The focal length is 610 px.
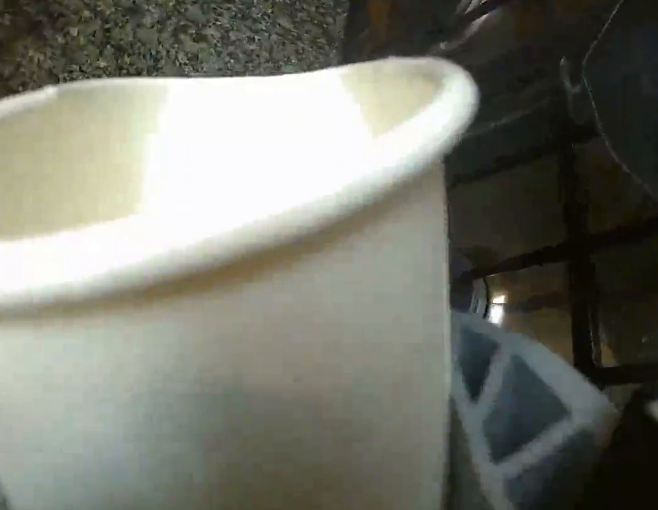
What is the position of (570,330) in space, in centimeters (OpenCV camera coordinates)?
(13.4, 4.3, 35.2)

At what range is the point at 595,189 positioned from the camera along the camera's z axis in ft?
1.199

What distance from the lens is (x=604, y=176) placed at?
36.3 cm

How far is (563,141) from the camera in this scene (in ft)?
1.287

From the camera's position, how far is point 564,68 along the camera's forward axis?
0.407 m

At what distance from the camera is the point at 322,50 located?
0.722 meters

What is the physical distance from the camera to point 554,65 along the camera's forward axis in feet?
1.365

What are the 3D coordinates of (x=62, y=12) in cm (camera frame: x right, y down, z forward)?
(-23.5, -21.1, 48.6)

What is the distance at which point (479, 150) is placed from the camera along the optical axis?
0.443 m

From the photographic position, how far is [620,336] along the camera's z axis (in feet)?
1.083

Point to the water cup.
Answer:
(187, 337)
